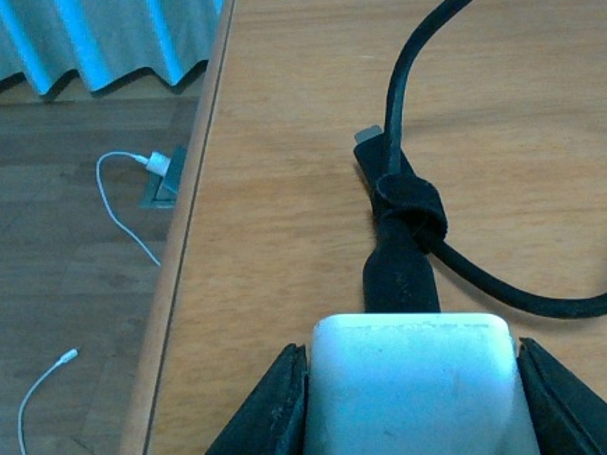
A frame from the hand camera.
1. Does the spot at [342, 57] fall at a range of less than 50cm from the camera? Write 1 for yes and 0 for no.
1
2. Tell me if the spot at [304, 208] is beyond 40cm from the camera. Write 1 for yes and 0 for no.
0
3. i need the depth for the spot at [105, 7]
Use centimetres. Digits only.
117.2
4. Can you measure the spot at [84, 412] to the spot at [342, 57] in centimetres? Digits only.
63.7
5. how far away is the spot at [117, 30] from the spot at [405, 363]
Use centimetres. Digits only.
126.5
